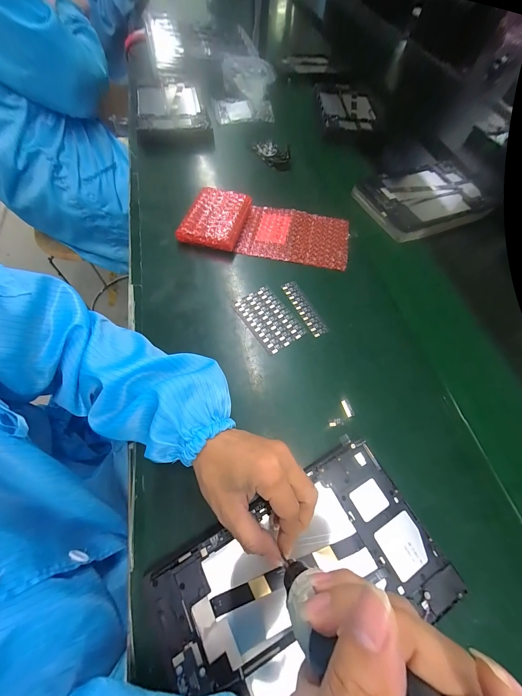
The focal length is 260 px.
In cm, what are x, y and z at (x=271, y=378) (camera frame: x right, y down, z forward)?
(1.4, 3.8, 33.0)

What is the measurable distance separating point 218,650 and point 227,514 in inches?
4.45

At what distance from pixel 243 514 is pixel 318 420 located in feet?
0.458

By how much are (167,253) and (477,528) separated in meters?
0.538

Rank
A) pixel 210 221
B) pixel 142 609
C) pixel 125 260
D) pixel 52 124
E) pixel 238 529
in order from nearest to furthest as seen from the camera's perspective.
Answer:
pixel 238 529, pixel 142 609, pixel 210 221, pixel 52 124, pixel 125 260

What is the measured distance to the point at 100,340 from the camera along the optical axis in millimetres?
265

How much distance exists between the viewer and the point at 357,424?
309mm

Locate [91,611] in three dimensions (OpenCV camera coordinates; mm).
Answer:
(-152, 237, 232)

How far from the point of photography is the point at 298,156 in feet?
1.844

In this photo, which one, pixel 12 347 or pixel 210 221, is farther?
pixel 210 221

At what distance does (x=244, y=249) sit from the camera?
43.0 cm

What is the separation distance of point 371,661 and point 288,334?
298mm

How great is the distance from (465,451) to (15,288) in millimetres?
497

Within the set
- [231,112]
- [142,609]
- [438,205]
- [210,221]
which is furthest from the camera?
[231,112]

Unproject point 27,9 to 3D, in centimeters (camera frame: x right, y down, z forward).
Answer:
(-38.8, -56.2, 43.0)

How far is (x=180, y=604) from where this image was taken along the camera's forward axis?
22.0 cm

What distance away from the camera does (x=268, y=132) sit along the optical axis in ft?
2.332

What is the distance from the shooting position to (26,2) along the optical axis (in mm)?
420

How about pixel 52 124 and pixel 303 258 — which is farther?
pixel 52 124

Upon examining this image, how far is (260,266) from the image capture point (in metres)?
0.415

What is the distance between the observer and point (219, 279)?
396mm

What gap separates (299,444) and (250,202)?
1.337 feet

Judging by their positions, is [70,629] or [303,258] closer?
[70,629]
